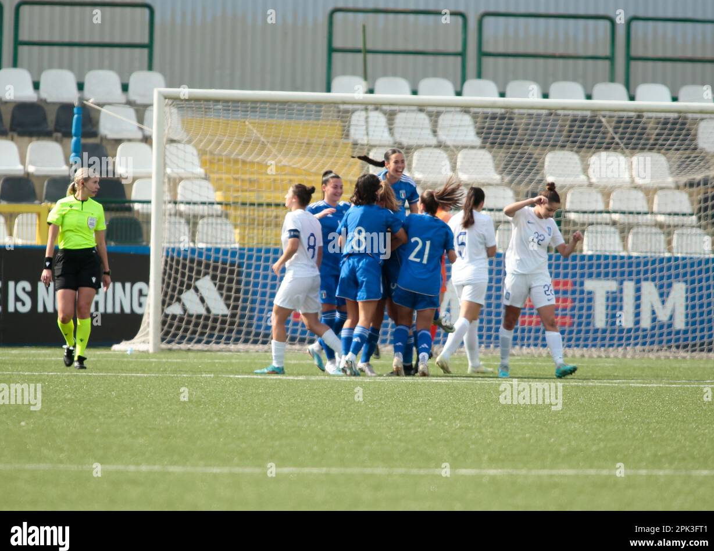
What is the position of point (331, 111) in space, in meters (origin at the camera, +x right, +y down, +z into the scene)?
(-0.36, -2.28, 13.32)

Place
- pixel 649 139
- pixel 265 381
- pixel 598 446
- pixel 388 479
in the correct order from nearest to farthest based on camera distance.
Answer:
pixel 388 479, pixel 598 446, pixel 265 381, pixel 649 139

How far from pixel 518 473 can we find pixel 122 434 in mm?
1948

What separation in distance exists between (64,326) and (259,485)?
5314 mm

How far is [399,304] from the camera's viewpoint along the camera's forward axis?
8.34 metres

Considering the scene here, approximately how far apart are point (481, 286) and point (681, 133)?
8448 mm

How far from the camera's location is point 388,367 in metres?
9.43

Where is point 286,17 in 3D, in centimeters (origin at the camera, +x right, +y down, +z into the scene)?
(-124, -456, 1701)

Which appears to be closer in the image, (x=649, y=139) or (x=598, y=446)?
(x=598, y=446)

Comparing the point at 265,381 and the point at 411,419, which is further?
the point at 265,381

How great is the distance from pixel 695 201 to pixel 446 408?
28.8 feet

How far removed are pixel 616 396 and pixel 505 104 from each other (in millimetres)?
4717

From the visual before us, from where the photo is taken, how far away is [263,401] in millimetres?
6083

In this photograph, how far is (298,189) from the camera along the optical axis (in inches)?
323

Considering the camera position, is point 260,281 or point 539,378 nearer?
point 539,378

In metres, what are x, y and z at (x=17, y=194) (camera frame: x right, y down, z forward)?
(-4.97, -1.19, 14.08)

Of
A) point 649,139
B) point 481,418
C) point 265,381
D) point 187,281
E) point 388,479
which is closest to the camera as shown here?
point 388,479

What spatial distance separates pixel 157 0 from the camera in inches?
666

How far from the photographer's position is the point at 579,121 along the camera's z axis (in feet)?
48.3

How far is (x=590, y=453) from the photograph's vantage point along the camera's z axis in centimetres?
441

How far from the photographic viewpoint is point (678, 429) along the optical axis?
520 centimetres

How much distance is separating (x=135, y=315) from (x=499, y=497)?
9.06 m

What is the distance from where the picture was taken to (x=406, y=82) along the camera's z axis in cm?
1645
